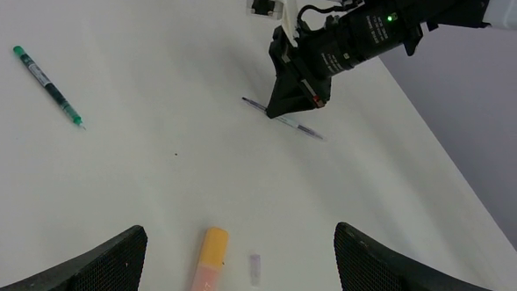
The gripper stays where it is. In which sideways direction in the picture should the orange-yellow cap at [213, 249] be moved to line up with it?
right
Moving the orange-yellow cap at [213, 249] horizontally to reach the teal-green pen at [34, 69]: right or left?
left
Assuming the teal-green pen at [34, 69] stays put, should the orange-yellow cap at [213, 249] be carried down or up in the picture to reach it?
up
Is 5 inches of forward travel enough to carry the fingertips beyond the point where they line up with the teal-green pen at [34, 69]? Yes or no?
no
